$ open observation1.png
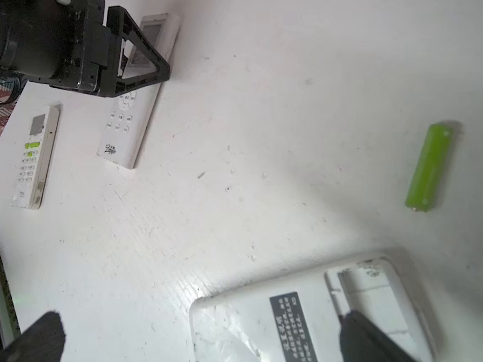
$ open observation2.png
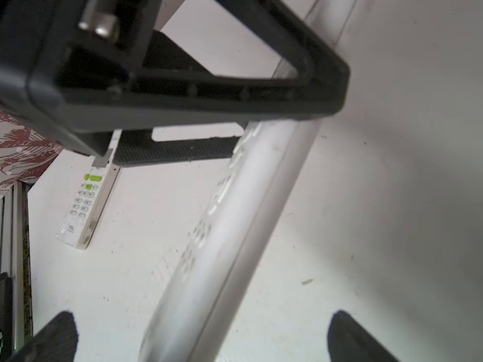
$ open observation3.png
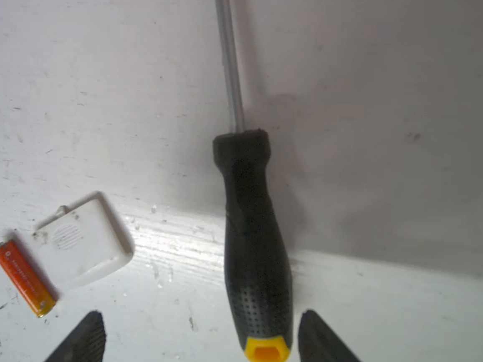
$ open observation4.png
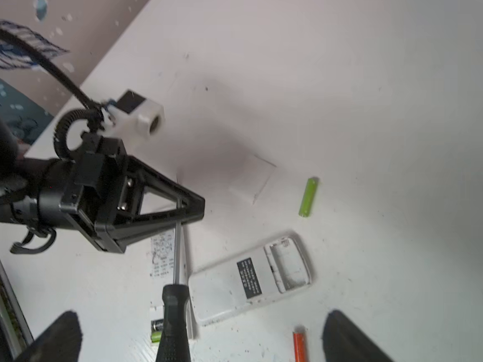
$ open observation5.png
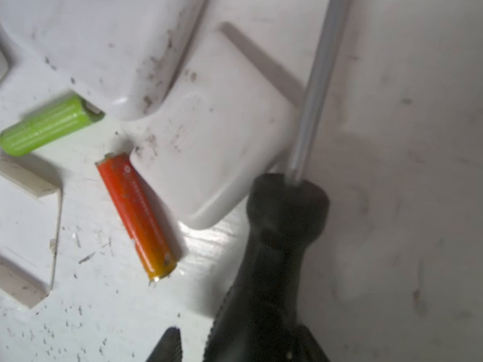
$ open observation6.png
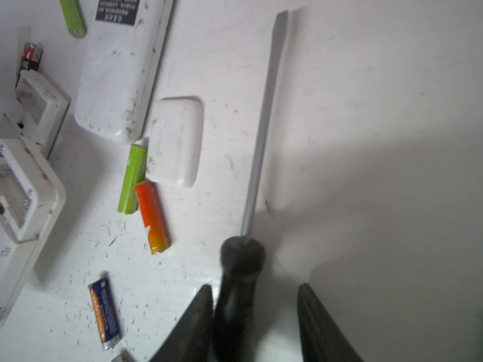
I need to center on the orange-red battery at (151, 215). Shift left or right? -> My answer: left.
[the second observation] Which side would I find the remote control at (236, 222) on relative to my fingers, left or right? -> Looks like right.
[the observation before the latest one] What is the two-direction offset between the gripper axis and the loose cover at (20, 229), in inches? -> 3.7 inches to the left and 0.5 inches up in the gripper frame.
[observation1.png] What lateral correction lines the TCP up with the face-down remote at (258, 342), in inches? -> For the face-down remote at (258, 342): 1.3 inches to the right.
